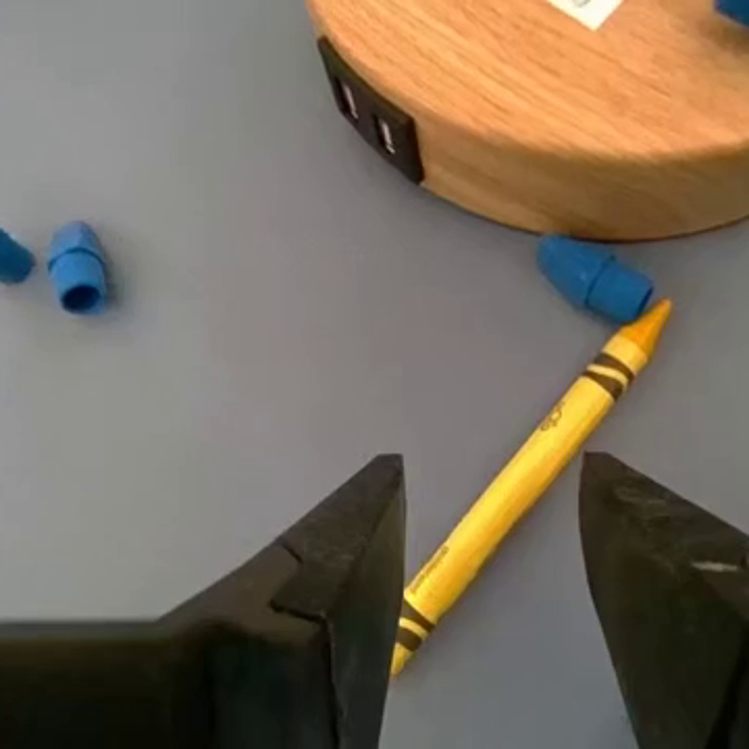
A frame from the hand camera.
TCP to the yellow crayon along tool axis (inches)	1
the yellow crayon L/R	right
